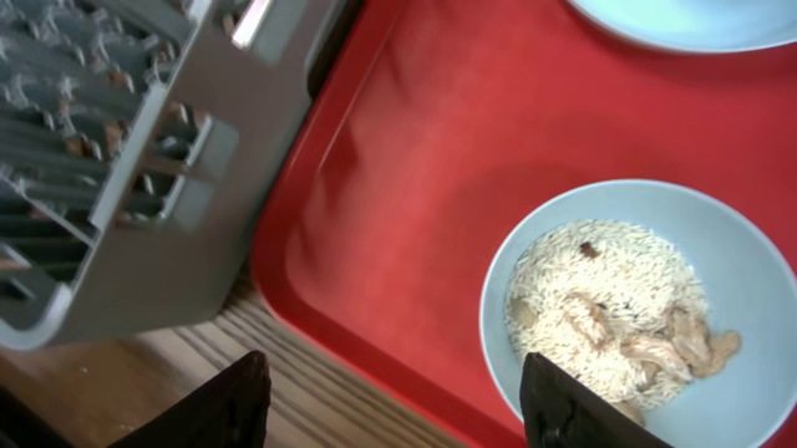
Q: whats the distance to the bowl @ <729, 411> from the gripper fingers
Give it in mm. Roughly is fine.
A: 176 mm
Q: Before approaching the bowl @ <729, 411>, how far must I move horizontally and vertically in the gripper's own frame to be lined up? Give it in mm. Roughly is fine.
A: right 148 mm, down 79 mm
